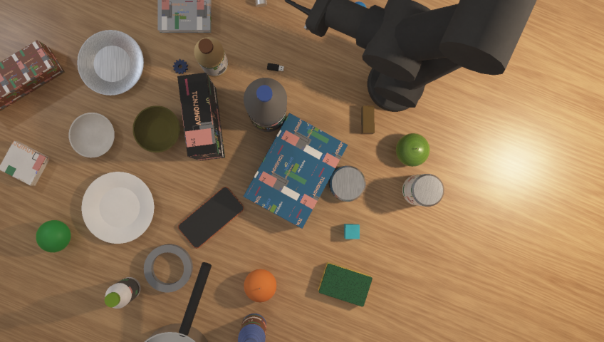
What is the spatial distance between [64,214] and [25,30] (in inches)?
17.55

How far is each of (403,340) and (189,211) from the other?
0.598 meters

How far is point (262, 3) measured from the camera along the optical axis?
1402 millimetres

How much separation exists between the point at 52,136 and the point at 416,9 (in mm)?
902

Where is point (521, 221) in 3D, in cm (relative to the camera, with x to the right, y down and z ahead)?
(53.3, 12.4, 143.5)

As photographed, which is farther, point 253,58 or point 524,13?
point 253,58

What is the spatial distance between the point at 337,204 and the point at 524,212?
0.457m

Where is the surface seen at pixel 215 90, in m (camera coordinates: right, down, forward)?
(-0.203, -0.188, 1.385)

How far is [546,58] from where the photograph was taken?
1449mm

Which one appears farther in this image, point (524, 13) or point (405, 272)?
point (405, 272)

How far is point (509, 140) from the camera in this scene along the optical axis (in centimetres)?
143.9

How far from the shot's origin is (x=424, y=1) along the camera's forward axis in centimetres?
144.1

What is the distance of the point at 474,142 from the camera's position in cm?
143.6

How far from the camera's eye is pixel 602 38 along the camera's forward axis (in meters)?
1.455

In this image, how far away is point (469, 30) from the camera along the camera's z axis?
82.2 cm

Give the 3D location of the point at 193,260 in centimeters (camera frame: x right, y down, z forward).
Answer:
(-25.9, 21.3, 140.2)

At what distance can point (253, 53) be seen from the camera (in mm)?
1422

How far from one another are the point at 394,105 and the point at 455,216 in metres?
0.307

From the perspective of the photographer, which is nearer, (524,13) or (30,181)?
(524,13)

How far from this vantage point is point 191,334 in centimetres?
133.4

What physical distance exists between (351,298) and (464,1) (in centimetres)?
77.1
